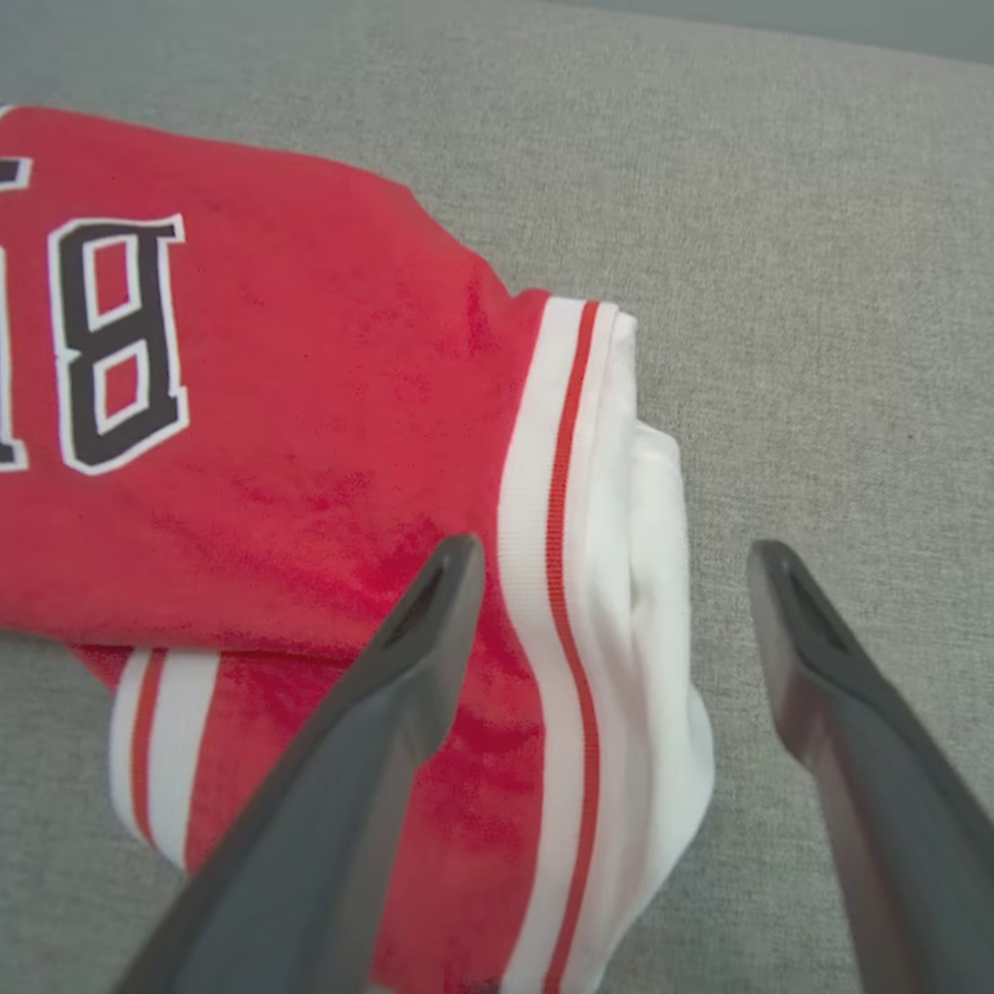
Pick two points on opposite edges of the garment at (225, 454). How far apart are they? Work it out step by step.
Physical span ≈ 13.7 cm
Endpoints: (95, 672), (388, 182)
Span in pixels = √((388 - 95)² + (672 - 182)²) = 571 px
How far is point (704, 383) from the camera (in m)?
0.198
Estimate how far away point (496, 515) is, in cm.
14.0
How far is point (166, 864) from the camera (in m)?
0.140
